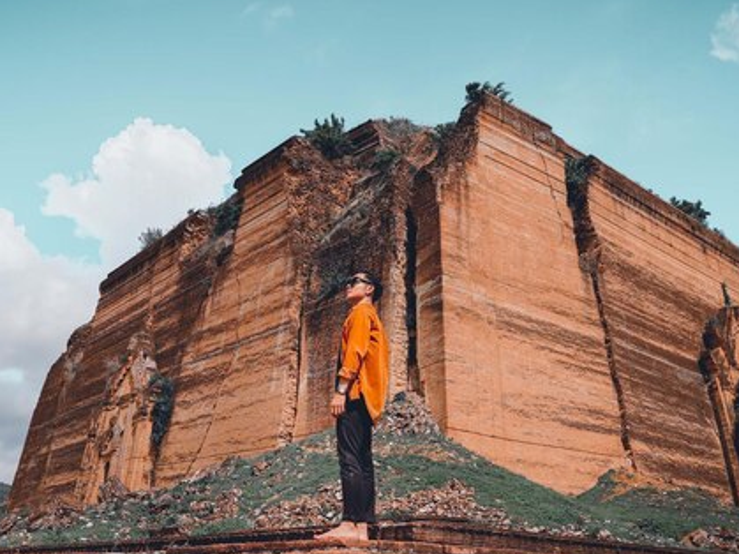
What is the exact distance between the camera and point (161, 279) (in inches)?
907

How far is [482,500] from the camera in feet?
28.2

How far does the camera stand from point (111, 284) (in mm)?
26823

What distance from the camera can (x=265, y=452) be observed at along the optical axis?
13.3 m

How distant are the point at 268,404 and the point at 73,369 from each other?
49.8 feet

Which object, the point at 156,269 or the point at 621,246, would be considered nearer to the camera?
the point at 621,246

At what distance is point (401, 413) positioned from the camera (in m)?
11.0

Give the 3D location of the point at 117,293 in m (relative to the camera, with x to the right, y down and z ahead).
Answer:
(-9.64, 0.63, 26.20)

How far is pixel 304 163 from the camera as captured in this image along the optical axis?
1786cm

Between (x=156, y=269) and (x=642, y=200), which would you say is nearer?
(x=642, y=200)

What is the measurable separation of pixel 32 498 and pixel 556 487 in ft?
63.8

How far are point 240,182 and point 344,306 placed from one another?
766 cm

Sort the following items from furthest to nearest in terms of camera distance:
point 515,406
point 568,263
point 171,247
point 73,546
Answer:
point 171,247 → point 568,263 → point 515,406 → point 73,546

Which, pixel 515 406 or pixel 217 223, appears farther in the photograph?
pixel 217 223

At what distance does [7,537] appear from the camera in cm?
1401

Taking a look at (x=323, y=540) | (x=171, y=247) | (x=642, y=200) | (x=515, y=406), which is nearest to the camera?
(x=323, y=540)

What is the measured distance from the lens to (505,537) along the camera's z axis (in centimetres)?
456

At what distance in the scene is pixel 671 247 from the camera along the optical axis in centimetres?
1980

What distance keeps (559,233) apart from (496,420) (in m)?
5.76

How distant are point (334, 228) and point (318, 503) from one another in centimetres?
848

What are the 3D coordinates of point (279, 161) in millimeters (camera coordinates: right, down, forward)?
(-2386, -3067, 18139)

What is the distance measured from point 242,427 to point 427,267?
569cm

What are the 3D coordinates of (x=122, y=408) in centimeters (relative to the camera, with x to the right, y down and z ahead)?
(-693, 368, 1929)
